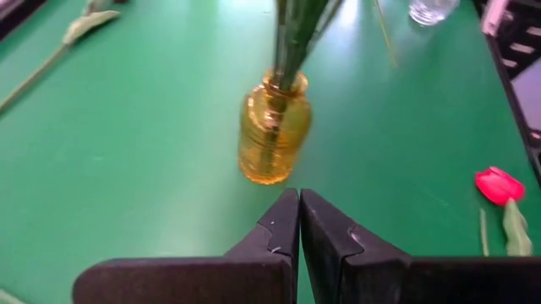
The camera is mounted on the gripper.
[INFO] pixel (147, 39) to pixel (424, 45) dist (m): 0.46
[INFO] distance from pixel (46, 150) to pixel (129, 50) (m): 0.17
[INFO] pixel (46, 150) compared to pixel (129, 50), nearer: pixel (46, 150)
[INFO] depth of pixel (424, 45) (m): 0.48
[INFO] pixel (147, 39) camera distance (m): 0.39
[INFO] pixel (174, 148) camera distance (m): 0.31
